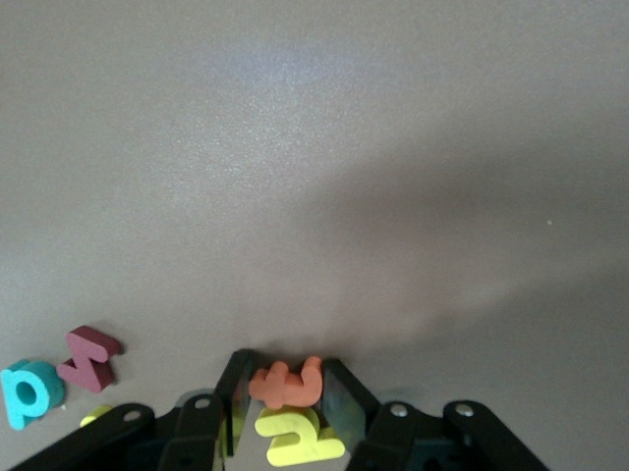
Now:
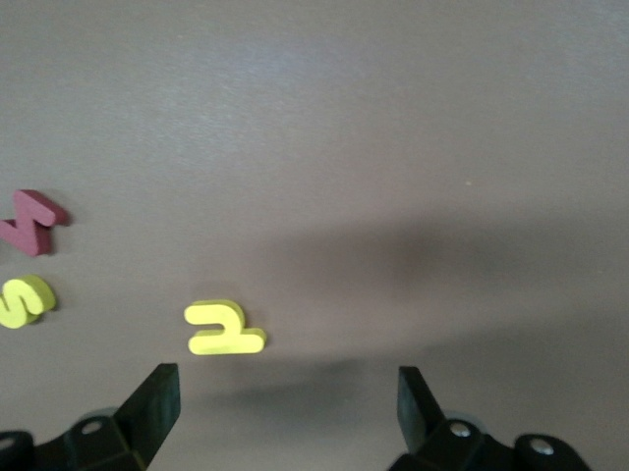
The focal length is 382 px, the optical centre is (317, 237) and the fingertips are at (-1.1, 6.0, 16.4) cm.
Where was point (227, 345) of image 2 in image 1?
[305, 453]
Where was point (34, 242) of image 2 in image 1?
[96, 380]
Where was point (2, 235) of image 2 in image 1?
[66, 377]
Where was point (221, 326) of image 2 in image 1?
[296, 434]
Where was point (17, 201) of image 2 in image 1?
[70, 343]
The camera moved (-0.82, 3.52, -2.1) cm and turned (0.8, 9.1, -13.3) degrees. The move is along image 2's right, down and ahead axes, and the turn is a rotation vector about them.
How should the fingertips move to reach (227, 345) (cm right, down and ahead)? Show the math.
Same point in image 1: (305, 453)
Lens distortion: small
Without the rotation = (305, 453) rotated by (-0.8, -9.1, 13.3) degrees = (191, 450)
Shift in y = 450 - 345 = 105 px
Pixels from centre = 450 - 237 = 213 px
Depth = (focal length · move down - pixels from centre · move ahead) / shift = (382 · 3.52 - 213 · (-2.1)) / 105 = (1344.64 - (-447.3)) / 105 = 1791.94 / 105 = 17.1 cm
Right of the camera = (x - centre x) · depth / focal length = (227 - 317) · 17.1 / 382 = -4.0 cm
Down from the camera = (y - centre y) · depth / focal length = (345 - 237) · 17.1 / 382 = 4.8 cm
Offset = (right, down, depth) - fingertips = (-4.0, 4.8, 17.1) - (-1.1, 6.0, 16.4) = (-2.9, -1.2, 0.7) cm
Between the fingers? maybe
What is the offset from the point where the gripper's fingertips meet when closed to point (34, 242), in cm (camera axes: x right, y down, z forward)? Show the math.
Same point in image 1: (96, 380)
Lens distortion: small
Without the rotation = (96, 380) rotated by (-0.8, -9.1, 13.3) degrees = (-28, 335)
Shift in y = 335 - 242 = 93 px
Pixels from centre = 335 - 237 = 98 px
Depth = (focal length · move down - pixels from centre · move ahead) / shift = (382 · 3.52 - 98 · (-2.1)) / 93 = (1344.64 - (-205.8)) / 93 = 1550.44 / 93 = 16.7 cm
Right of the camera ≈ -12.5 cm
Down from the camera ≈ 0.3 cm
Offset = (right, down, depth) - fingertips = (-12.5, 0.3, 16.7) - (-1.1, 6.0, 16.4) = (-11.4, -5.7, 0.3) cm
Between the fingers? no
